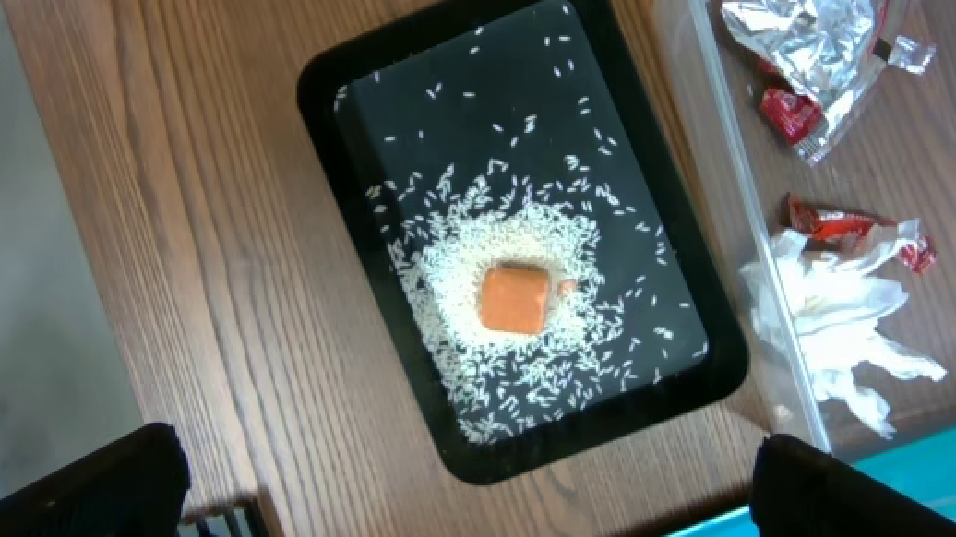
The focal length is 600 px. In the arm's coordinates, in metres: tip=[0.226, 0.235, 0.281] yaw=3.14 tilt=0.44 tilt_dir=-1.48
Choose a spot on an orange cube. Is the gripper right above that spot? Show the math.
Orange cube: pixel (515, 288)
Going straight down, the gripper lands at: (488, 295)
Error right in the picture ≈ 0.016 m
Error up in the picture ≈ 0.004 m
Picture right, in the arm's axes = (cos(yaw), sin(yaw)) = (cos(3.14), sin(3.14)) = (-1.000, 0.002)
Picture up, in the arm's axes = (-sin(yaw), cos(yaw)) = (-0.002, -1.000)
Move = error right × picture right + error up × picture up = 0.016 × (-1.000, 0.002) + 0.004 × (-0.002, -1.000) = (-0.016, -0.004) m
New position = tip + move = (0.226, 0.235) + (-0.016, -0.004) = (0.210, 0.231) m
Distance to move = √((-0.016)² + (-0.004)²) = 0.016 m
Lined up (within 0.02 m)? 0.016 < 0.02, so yes
